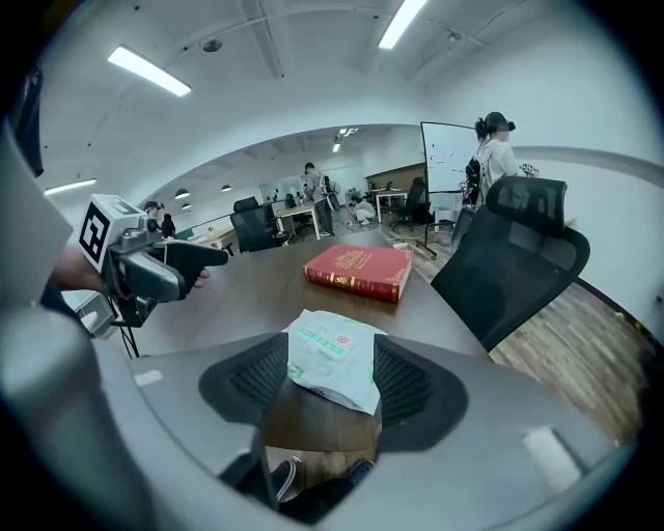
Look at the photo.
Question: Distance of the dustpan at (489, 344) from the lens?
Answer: Not found

Question: Where in the image do you see any pack, and how far from the camera (in m)?
Answer: (335, 357), 0.20 metres

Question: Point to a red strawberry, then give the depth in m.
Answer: No red strawberry in this image

Question: What's the z-distance of point (264, 171) from the camera?
Answer: About 4.30 metres

